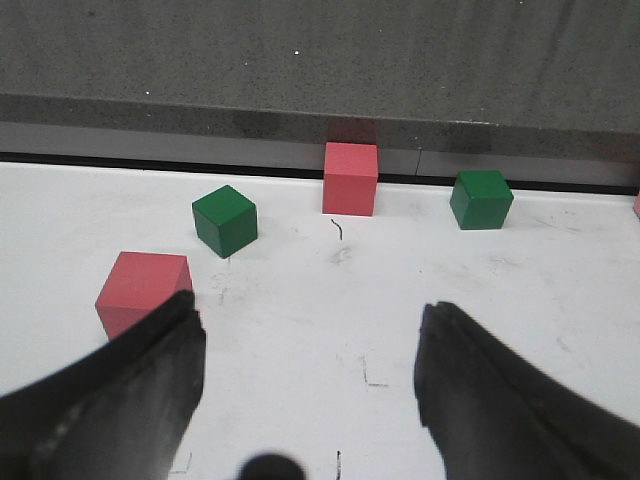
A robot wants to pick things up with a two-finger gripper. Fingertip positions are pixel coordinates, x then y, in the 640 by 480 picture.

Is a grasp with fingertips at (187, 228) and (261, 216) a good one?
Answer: Yes

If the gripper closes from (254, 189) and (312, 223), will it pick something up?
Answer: No

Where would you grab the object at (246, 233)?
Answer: [[188, 241], [259, 210]]

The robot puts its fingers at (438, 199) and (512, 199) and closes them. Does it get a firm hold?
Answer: Yes

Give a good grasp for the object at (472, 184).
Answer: [[441, 205], [516, 205]]

